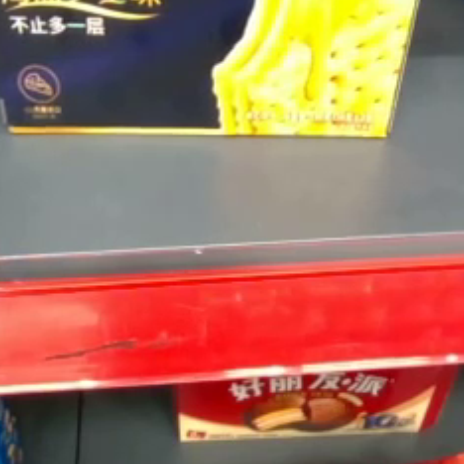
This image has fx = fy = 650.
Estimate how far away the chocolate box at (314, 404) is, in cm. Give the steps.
Actual size ≈ 26.1 cm
Opposite edges: (179, 412), (444, 398)
Size in pixels = √((444 - 179)² + (412 - 398)²) = 265 px
Distance = focal length × actual size / size in pixels = 650 × 26.1 / 265 = 64.0 cm
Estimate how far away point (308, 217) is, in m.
0.25
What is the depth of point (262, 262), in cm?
24.5
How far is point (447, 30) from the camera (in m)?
0.37
